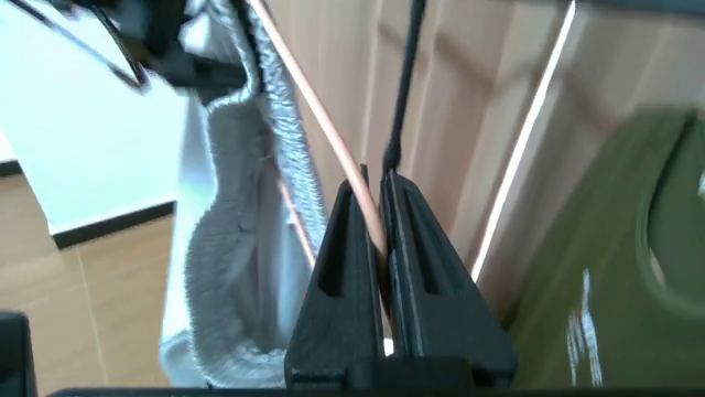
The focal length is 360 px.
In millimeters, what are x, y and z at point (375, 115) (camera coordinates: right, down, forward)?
(51, -179, 763)

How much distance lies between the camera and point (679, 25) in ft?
1.176

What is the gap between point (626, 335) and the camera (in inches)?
13.01

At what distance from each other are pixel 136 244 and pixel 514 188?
59.98 inches

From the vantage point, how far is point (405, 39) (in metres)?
0.625

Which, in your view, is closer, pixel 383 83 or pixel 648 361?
pixel 648 361

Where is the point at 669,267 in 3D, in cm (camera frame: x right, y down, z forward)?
(27.8, 5.9, 30.9)

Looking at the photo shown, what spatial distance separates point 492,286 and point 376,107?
1.439ft

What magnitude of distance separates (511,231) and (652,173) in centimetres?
29.2

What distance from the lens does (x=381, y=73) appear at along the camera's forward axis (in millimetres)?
701

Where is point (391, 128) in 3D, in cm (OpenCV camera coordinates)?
(8.4, -14.7, 74.3)

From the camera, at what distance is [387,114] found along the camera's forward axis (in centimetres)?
73.8

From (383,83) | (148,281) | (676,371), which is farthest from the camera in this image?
(148,281)

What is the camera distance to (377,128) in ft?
2.547

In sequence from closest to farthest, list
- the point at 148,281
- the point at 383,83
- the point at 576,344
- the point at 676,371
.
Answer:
1. the point at 676,371
2. the point at 576,344
3. the point at 383,83
4. the point at 148,281

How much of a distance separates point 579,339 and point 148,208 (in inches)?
67.02

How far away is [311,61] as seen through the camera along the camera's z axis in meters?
0.824

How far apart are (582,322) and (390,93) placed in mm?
499

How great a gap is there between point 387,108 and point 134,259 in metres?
1.273

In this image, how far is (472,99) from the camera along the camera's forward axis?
568mm

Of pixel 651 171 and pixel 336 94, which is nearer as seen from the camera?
pixel 651 171

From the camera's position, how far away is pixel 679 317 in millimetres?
285

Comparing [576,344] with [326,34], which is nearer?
[576,344]
